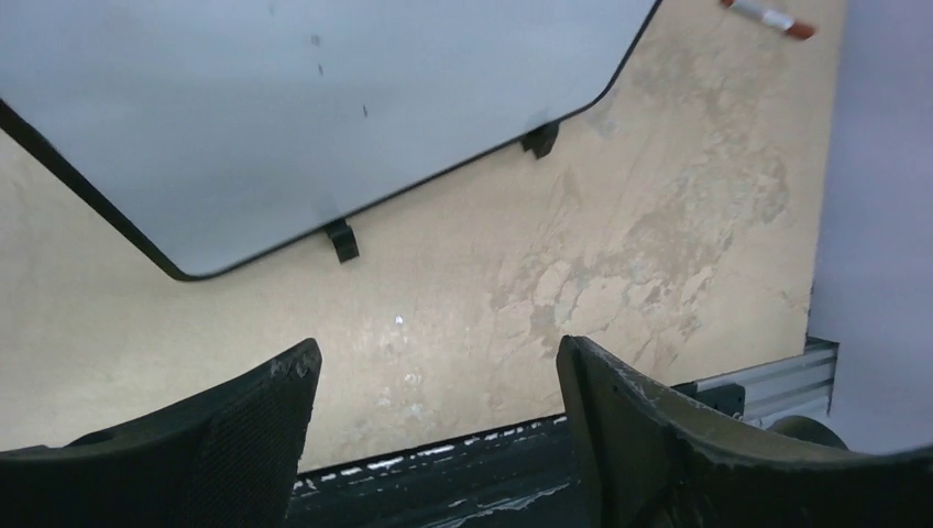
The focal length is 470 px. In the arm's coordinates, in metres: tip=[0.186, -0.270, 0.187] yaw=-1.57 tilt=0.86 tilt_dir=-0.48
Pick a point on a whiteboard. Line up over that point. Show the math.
Whiteboard: pixel (231, 118)
Where the gripper would land: (331, 283)
Offset right in the picture ≈ -0.057 m
Offset up in the picture ≈ 0.077 m
Picture right, in the arm's axes = (cos(yaw), sin(yaw)) = (cos(-1.57), sin(-1.57)) = (0.001, -1.000)
Picture up, in the arm's axes = (-sin(yaw), cos(yaw)) = (1.000, 0.001)
Move = offset right · picture right + offset up · picture up = -0.057 · (0.001, -1.000) + 0.077 · (1.000, 0.001) = (0.077, 0.057) m
Goal = tip + move = (0.186, -0.270) + (0.077, 0.057) = (0.263, -0.213) m
Length of the move = √(0.077² + 0.057²) = 0.096 m
Lined up to begin with (within 0.02 m)? 0.096 ≥ 0.02, so no
